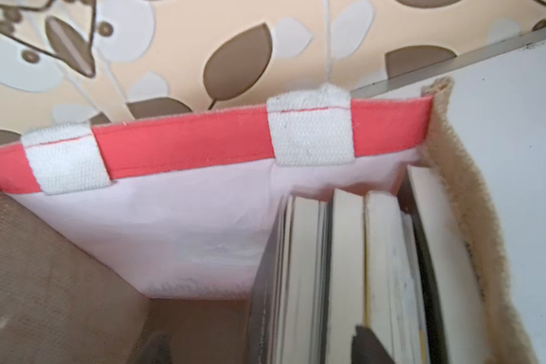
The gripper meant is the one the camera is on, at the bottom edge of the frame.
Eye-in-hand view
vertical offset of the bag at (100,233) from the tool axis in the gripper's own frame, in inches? 2.9 in down
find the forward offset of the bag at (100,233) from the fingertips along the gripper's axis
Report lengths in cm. approx. 13.3 cm
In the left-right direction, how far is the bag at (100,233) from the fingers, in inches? 4.1 in to the left
